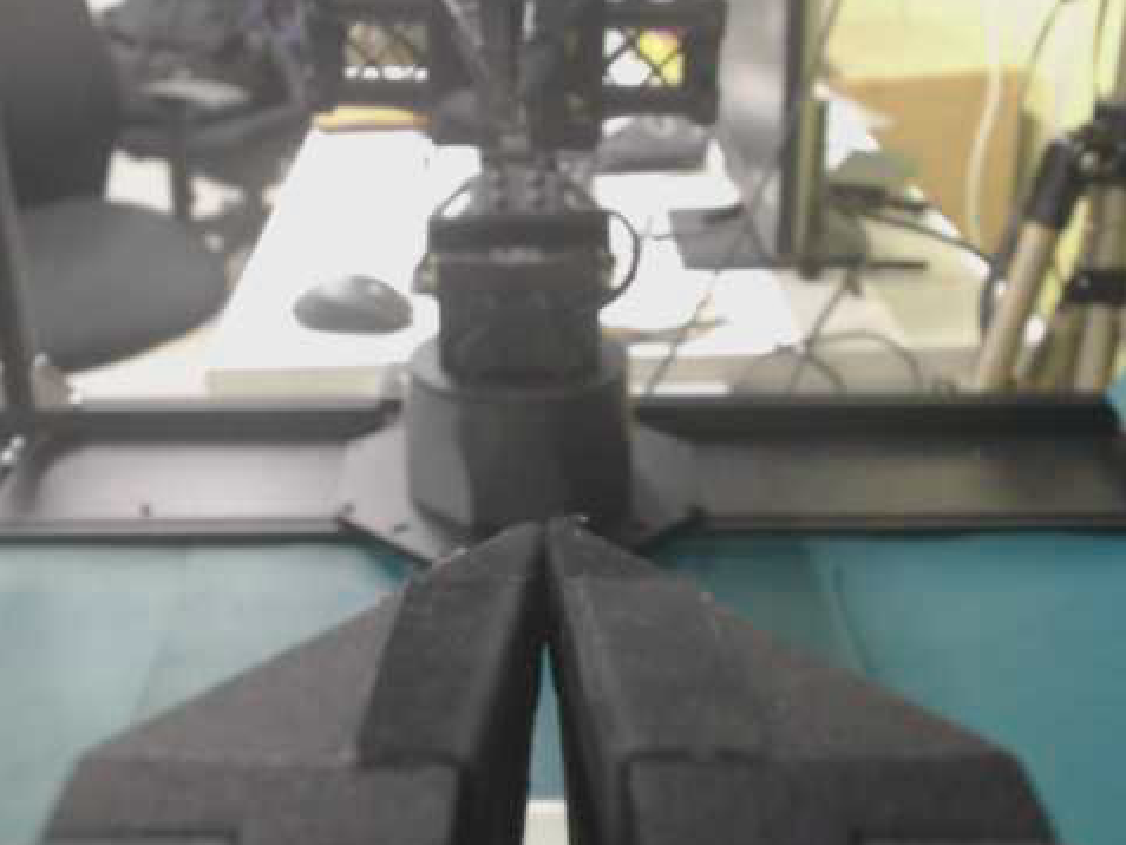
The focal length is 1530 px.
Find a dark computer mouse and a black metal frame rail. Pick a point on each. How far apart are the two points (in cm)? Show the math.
Dark computer mouse: pixel (350, 308), depth ≈ 130.0 cm
Black metal frame rail: pixel (905, 485), depth ≈ 88.7 cm
Difference across the image ≈ 40.1 cm
Depth difference = 130.0 − 88.7 = 41.3 cm
Straight-line distance = √(difference across the image² + depth difference²) = √(40.1² + 41.3²) = 57.6 cm
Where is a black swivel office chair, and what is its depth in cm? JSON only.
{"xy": [83, 277], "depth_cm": 214.9}
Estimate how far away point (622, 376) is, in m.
0.79
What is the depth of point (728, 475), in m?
0.90
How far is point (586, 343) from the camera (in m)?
0.77
